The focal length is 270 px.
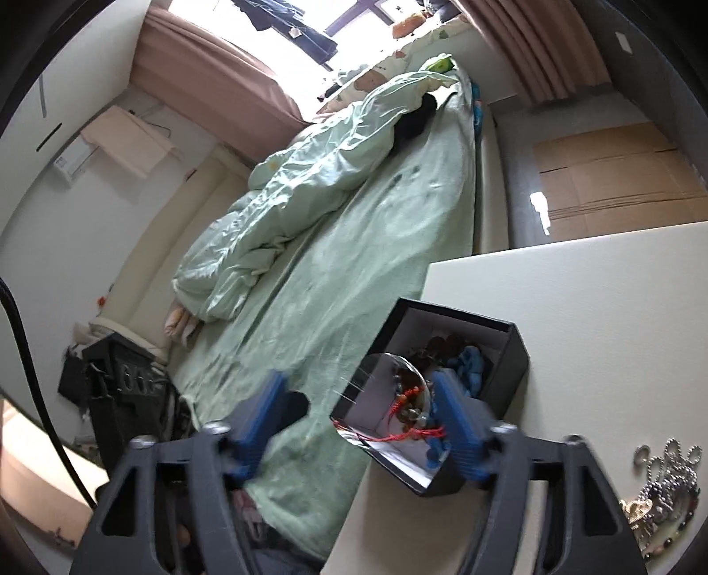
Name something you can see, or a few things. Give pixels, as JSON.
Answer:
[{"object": "thin silver hoop", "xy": [400, 380]}, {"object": "table", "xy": [597, 309]}]

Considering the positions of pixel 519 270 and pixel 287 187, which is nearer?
pixel 519 270

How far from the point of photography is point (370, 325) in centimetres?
32.3

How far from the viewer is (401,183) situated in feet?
1.57

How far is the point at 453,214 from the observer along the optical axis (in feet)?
1.27

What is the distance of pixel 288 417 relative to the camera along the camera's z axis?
14.7 centimetres

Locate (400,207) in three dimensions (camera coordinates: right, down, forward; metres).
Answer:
(0.072, -0.162, 0.435)

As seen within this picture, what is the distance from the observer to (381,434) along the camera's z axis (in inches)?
8.74

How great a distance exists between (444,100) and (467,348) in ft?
2.50

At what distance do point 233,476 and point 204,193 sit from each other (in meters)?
2.45

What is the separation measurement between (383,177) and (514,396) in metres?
0.52

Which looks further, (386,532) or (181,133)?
(181,133)

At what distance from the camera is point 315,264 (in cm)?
53.1

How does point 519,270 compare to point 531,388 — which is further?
point 519,270

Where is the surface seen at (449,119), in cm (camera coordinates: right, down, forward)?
(23.2, -46.3, 54.0)

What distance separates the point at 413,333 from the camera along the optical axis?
22.9 centimetres

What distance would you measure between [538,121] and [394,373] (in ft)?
4.79

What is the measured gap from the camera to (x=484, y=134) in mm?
730
